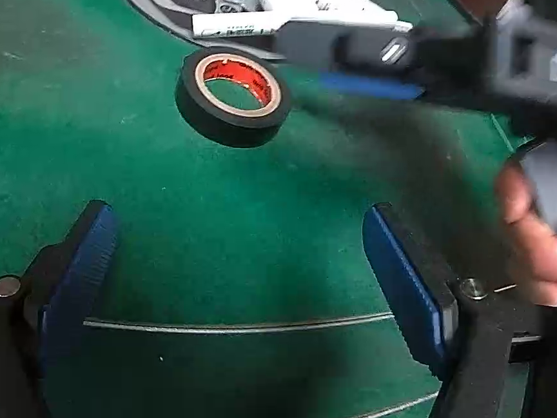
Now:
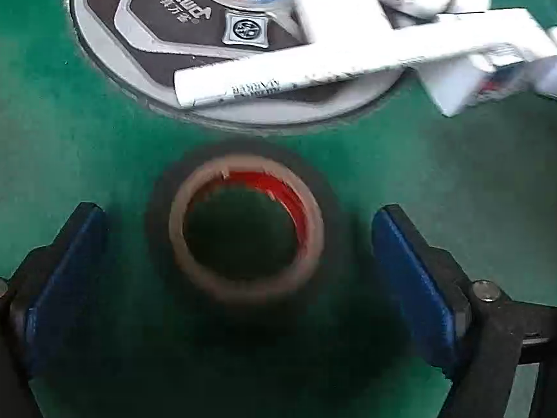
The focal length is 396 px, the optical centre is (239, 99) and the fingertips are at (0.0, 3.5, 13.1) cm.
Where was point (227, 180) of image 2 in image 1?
[223, 72]
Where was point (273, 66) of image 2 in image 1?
[251, 18]
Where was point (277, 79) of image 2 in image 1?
[253, 26]
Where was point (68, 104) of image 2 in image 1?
[116, 25]
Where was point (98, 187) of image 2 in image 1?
[141, 65]
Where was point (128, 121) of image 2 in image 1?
[159, 38]
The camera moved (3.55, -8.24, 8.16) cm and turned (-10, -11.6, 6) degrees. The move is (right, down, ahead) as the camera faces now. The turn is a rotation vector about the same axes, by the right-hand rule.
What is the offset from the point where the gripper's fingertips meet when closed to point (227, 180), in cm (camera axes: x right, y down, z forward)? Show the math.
In image 1: (223, 72)
Lens distortion: small
Without the rotation = (223, 72) rotated by (10, 11.6, -6) degrees = (298, -2)
Parallax in y = -2 − 180 = -182 px
Pixels from centre = -2 − 99 = -101 px
Depth = (focal length × move down − pixels from centre × move ahead) ÷ parallax = (396 × (-8.24) − (-101) × 8.16) ÷ (-182) = (-3263.04 − (-824.16)) ÷ (-182) = -2438.88 ÷ (-182) = 13.4 cm
Right of the camera = (x − centre x) × depth ÷ focal length = (227 − 239) × 13.4 ÷ 396 = -0.4 cm
Down from the camera = (y − centre y) × depth ÷ focal length = (180 − 99) × 13.4 ÷ 396 = 2.7 cm
From the fingertips = (right, down, depth) − fingertips = (-0.4, 2.7, 13.4) − (0.0, 3.5, 13.1) = (-0.4, -0.8, 0.3) cm
Between the fingers? maybe
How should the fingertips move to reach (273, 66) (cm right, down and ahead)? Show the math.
In image 1: (251, 18)
Lens distortion: small
Without the rotation = (251, 18) rotated by (10, 11.6, -6) degrees = (323, -66)
Parallax in y = -66 − 66 = -132 px
Pixels from centre = -66 − 99 = -165 px
Depth = (focal length × move down − pixels from centre × move ahead) ÷ parallax = (396 × (-8.24) − (-165) × 8.16) ÷ (-132) = (-3263.04 − (-1346.4)) ÷ (-132) = -1916.64 ÷ (-132) = 14.5 cm
Right of the camera = (x − centre x) × depth ÷ focal length = (273 − 239) × 14.5 ÷ 396 = 1.2 cm
Down from the camera = (y − centre y) × depth ÷ focal length = (66 − 99) × 14.5 ÷ 396 = -1.2 cm
From the fingertips = (right, down, depth) − fingertips = (1.2, -1.2, 14.5) − (0.0, 3.5, 13.1) = (1.2, -4.7, 1.4) cm
Between the fingers? no
